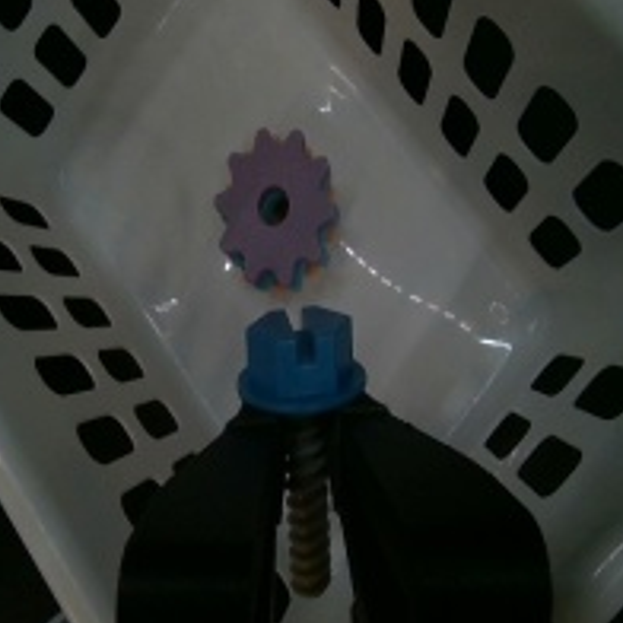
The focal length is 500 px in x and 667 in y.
<question>Guess how far the purple gear at <274, 205> is from the lens. In cm, please.</question>
<answer>The purple gear at <274, 205> is at a depth of 23.4 centimetres.</answer>
<question>What distance is the point at <135, 271> from the camera at (cm)?</question>
<answer>The z-distance from the camera to the point at <135, 271> is 24.9 centimetres.</answer>
<question>For the log: distance between the point at <135, 271> and the purple gear at <274, 205> (cm)?</question>
<answer>Measured point to point, the point at <135, 271> and the purple gear at <274, 205> are 7.7 centimetres apart.</answer>
<question>Check whether the distance from the camera to the point at <163, 14> is below 10 centimetres. (yes/no)</question>
<answer>no</answer>
<question>how far away is the point at <421, 287> from the point at <605, 201>
In cm, please.</question>
<answer>The actual distance between the point at <605, 201> and the point at <421, 287> is close to 8.4 centimetres.</answer>
